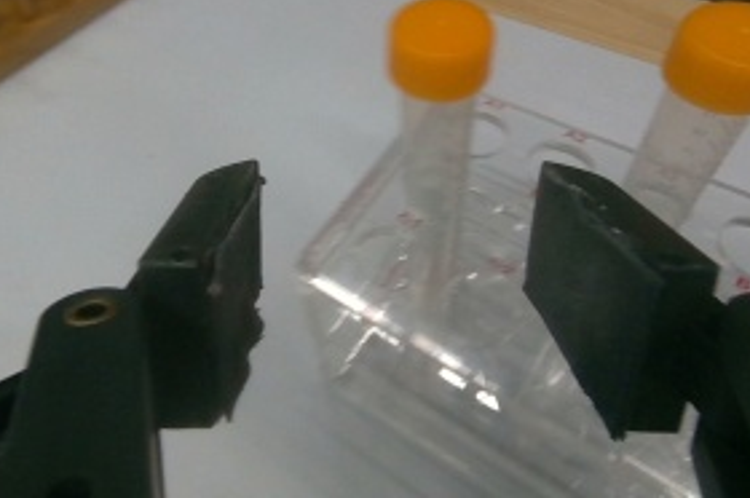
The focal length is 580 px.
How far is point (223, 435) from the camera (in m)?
0.18
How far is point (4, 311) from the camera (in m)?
0.22
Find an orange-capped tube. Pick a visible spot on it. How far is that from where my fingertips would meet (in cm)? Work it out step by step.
Where the fingertips would meet: pixel (385, 209), depth ≈ 11.2 cm
Orange-capped tube: pixel (735, 52), depth ≈ 10.2 cm
Forward = object depth - fingertip depth = 10.2 - 11.2 = -1.0 cm
Right of the fingertips ≈ 6.1 cm
Down from the fingertips ≈ -2.8 cm
Total distance = sqrt(forward^2 + right^2 + down^2) = sqrt((-1.0)^2 + 6.1^2 + (-2.8)^2) = 6.8 cm
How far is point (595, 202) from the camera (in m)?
0.08
